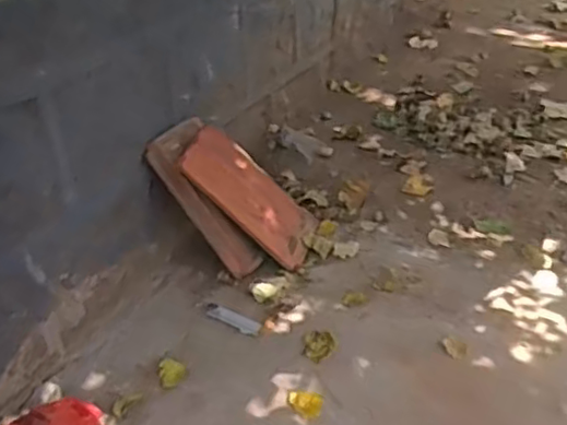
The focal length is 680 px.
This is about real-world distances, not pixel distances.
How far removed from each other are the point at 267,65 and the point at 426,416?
1.101m

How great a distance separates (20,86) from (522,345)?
38.71 inches

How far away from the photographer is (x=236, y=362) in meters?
1.247

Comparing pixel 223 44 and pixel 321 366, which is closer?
pixel 321 366

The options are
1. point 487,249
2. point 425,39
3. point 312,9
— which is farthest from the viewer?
point 425,39

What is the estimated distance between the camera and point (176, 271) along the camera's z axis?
1521mm

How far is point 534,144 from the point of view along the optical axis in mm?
1830

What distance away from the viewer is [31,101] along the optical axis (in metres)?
1.125

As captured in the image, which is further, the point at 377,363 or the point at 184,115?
the point at 184,115

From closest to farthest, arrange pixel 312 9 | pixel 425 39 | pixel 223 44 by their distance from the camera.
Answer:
pixel 223 44 → pixel 312 9 → pixel 425 39

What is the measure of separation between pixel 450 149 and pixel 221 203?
2.383ft

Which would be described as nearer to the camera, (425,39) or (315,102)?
(315,102)

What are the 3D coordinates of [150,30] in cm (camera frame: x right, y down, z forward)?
(-28.0, -38.4, 140.6)

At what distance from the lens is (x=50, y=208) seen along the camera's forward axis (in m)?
1.211

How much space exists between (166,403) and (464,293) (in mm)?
625

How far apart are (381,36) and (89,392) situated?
1848mm

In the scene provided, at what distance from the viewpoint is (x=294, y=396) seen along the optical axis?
45.95 inches

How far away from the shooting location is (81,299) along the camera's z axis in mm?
1315

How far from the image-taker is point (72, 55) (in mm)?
1209

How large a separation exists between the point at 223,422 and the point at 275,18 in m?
1.167

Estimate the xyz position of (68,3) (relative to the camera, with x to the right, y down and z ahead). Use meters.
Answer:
(-0.382, -0.370, 1.177)

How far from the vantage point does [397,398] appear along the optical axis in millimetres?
1148

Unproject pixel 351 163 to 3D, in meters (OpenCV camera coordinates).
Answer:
(0.180, -0.131, 1.820)
